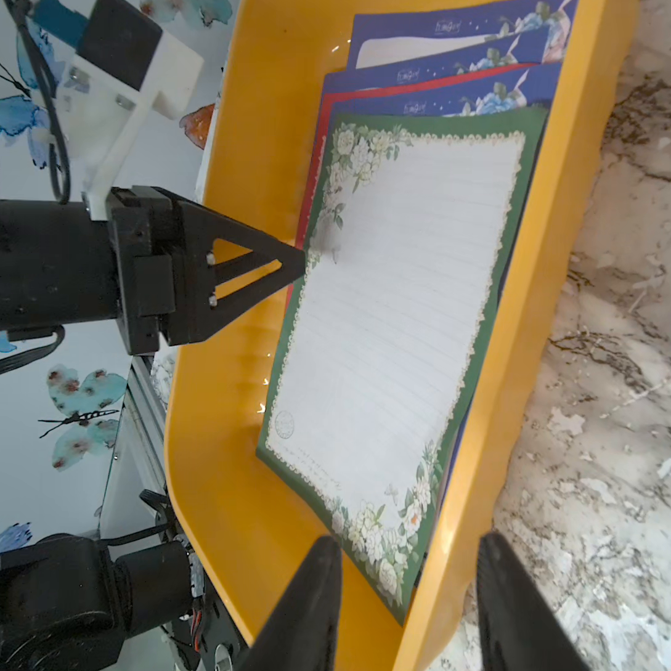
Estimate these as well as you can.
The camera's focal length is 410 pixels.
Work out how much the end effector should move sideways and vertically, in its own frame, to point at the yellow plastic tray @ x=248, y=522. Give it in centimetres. Left by 10.3 cm and down by 15.0 cm.
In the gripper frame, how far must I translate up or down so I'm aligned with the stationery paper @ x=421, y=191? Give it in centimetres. Up by 4.6 cm.
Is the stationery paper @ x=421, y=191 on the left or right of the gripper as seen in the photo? Right.
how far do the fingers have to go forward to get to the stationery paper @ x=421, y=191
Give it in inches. Roughly 7.2 in.
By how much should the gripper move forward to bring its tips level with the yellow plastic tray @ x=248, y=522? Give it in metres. Roughly 0.133 m.
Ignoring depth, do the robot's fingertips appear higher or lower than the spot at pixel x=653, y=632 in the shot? Higher.
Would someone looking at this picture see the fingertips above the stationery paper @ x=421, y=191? No.
